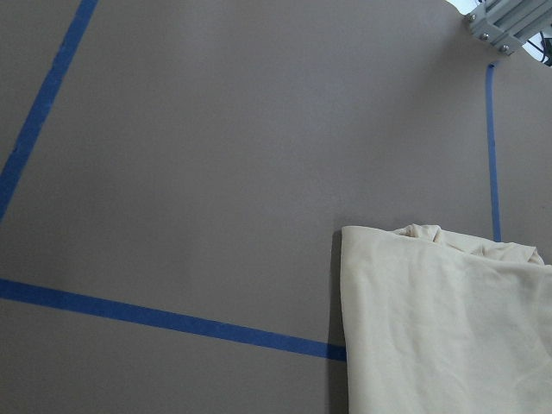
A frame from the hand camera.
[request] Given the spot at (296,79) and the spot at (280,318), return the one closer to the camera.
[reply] spot at (280,318)
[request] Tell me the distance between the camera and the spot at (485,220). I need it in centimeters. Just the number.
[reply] 38.8
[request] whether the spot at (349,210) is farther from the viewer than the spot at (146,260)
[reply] Yes.
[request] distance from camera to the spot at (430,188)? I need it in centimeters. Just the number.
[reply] 37.0
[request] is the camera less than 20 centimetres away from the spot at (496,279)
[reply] No.
